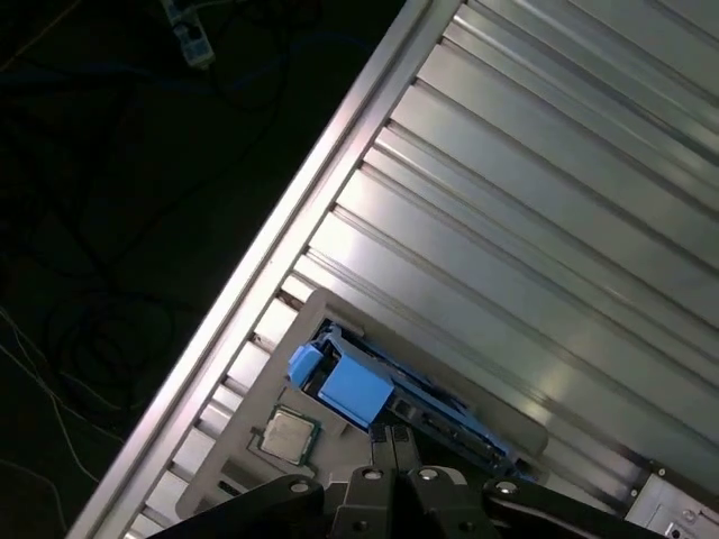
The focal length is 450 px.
Which is closer to where the photo was taken from, the disk at (387,398) or the light grey holder tray at (224,460)?
=> The disk
Which one is more distant from the lens: the spot at pixel (120,417) or the spot at pixel (234,356)?
=> The spot at pixel (120,417)
In this picture, how far from the camera is the processor chip at (287,432)?
=> 32.6 cm
